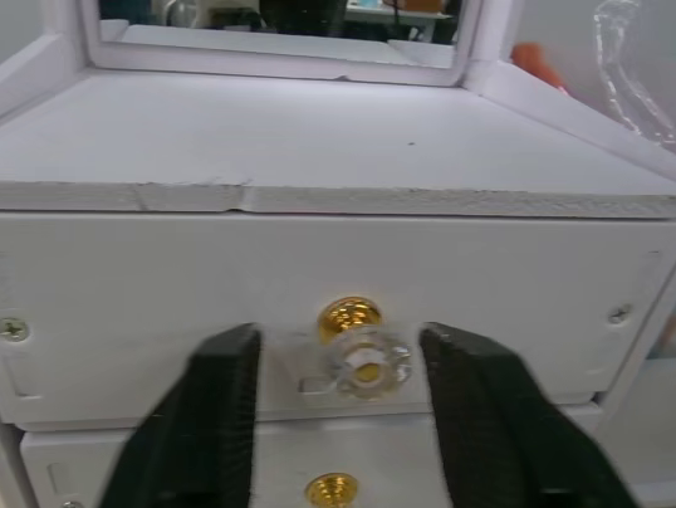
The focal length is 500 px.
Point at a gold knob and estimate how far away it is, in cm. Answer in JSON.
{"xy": [348, 313], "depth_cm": 9.8}
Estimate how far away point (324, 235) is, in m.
0.093
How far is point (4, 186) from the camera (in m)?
0.084
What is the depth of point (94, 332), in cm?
9.6
